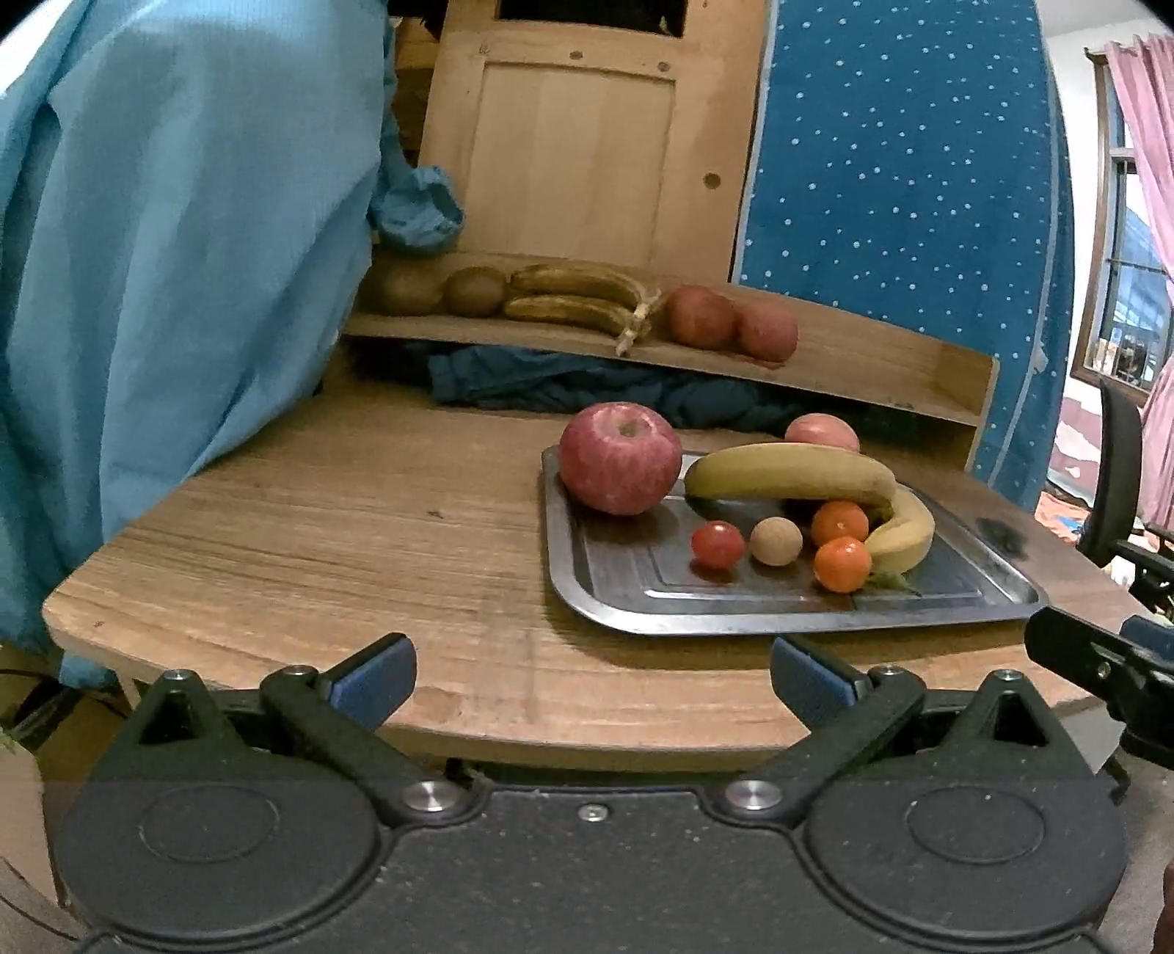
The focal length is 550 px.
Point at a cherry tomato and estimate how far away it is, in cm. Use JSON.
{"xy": [717, 544], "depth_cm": 25.7}
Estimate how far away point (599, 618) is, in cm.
19.7
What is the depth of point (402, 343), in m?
0.453
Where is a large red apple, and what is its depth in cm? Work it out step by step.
Location: (621, 457)
Opposite edges: (561, 438), (678, 477)
Apparent span = √((678 − 561)² + (477 − 438)²) = 123 px
True span ≈ 6.4 cm
Depth = focal length × true span / apparent span = 550 × 6.4 / 123 = 28.6 cm
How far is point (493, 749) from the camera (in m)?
0.153
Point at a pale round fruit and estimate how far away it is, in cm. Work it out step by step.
Location: (776, 541)
Opposite edges: (772, 567), (779, 517)
Apparent span = √((779 − 772)² + (567 − 517)²) = 50 px
True span ≈ 2.5 cm
Depth = focal length × true span / apparent span = 550 × 2.5 / 50 = 27.5 cm
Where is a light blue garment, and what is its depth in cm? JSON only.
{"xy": [162, 294], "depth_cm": 22.3}
